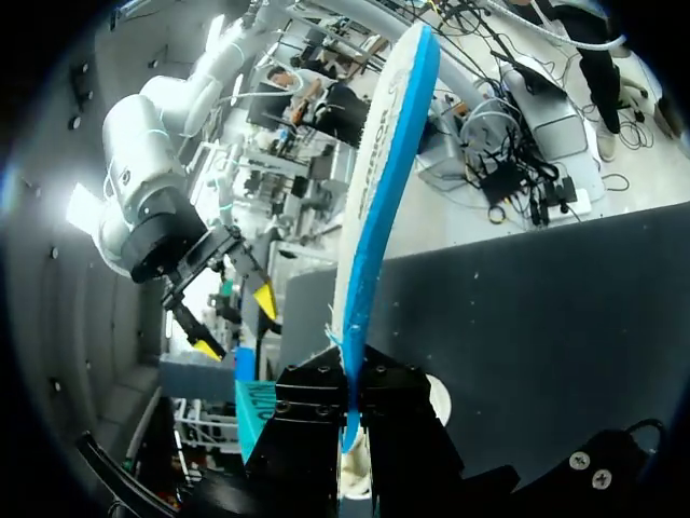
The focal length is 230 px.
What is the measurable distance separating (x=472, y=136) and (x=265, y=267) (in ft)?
4.279

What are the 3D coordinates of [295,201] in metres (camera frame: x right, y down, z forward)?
(-0.815, -0.947, 3.140)

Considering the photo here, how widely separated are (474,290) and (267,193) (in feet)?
13.739

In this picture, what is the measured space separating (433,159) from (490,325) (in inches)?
34.33

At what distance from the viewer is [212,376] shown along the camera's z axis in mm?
1440

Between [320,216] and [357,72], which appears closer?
[320,216]

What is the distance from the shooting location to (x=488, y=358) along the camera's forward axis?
184 millimetres

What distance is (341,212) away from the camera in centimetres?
204.8

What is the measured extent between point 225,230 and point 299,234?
301.6 centimetres

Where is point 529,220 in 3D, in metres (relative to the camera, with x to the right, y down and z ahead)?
(0.671, -0.174, 0.655)

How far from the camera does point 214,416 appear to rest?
112.98 inches

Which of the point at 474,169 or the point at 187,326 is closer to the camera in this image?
the point at 187,326

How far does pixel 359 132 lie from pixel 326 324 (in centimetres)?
199.0

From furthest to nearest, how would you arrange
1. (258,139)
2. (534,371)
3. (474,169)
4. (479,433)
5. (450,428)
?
(258,139) > (474,169) > (450,428) > (479,433) > (534,371)

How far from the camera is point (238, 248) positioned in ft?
0.679

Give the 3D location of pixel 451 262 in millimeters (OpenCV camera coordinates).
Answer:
(116, -5, 251)

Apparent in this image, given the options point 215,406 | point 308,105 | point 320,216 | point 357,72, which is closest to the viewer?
point 308,105

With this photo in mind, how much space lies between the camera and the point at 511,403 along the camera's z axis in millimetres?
146

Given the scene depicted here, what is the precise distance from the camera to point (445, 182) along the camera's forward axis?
37.88 inches

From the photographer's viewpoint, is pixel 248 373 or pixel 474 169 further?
pixel 248 373

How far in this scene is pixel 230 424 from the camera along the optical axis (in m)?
2.839

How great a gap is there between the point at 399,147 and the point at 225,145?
2.178 m

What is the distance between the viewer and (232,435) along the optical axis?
109.23 inches
